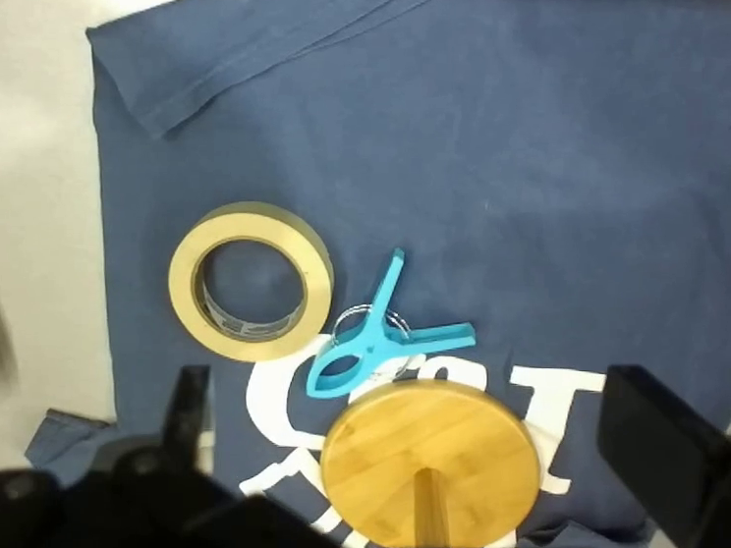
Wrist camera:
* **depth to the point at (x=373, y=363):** 19.9 inches
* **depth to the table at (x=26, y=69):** 17.6 inches
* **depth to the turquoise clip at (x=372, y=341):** 19.6 inches
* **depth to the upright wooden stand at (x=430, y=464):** 21.9 inches
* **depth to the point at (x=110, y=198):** 19.1 inches
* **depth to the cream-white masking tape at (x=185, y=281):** 19.4 inches
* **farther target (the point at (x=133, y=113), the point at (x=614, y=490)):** The point at (x=614, y=490)
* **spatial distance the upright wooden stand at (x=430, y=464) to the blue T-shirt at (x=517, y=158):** 9.4 inches
